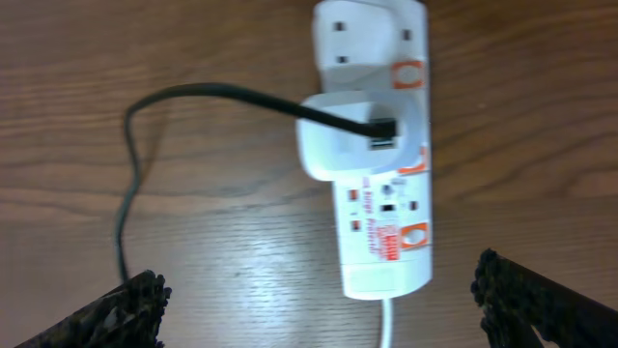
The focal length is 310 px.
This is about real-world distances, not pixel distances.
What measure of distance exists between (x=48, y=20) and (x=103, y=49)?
45mm

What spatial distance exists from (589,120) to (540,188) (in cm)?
5.4

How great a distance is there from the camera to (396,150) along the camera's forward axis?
17.1cm

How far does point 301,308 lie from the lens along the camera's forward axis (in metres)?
0.27

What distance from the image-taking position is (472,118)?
219 mm

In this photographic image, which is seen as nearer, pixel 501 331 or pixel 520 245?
pixel 501 331

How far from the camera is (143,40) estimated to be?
8.93 inches

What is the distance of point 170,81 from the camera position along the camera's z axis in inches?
9.13

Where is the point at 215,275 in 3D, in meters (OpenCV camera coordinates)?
(-0.077, 0.088, 0.267)

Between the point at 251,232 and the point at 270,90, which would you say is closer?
the point at 270,90

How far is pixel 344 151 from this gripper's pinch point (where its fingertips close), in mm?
94

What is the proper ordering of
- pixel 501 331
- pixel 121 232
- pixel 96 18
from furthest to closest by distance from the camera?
1. pixel 121 232
2. pixel 96 18
3. pixel 501 331

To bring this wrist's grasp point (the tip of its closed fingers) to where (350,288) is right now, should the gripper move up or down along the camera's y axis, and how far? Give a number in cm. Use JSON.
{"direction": "down", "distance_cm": 5.1}

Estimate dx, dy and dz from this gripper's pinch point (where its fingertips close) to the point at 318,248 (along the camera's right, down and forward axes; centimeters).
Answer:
(1.0, 2.7, 15.8)

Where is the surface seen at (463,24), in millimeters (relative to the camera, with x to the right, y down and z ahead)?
(105, -98, 206)

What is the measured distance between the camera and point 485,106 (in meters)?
0.22

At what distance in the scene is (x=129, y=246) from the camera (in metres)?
0.27

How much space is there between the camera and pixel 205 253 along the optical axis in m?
0.26

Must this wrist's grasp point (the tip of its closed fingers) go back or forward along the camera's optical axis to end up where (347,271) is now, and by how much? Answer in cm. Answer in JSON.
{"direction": "forward", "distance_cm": 13.3}

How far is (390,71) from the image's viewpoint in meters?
0.19

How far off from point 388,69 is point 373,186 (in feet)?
0.24

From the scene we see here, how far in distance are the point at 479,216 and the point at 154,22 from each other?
0.911 ft

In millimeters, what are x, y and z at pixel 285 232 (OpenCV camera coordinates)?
(-17, 48, 252)

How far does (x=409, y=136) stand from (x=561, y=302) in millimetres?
116

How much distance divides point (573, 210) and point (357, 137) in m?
0.18

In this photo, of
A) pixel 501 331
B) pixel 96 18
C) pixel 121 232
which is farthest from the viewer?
pixel 121 232

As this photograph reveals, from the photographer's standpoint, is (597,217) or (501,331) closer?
(501,331)
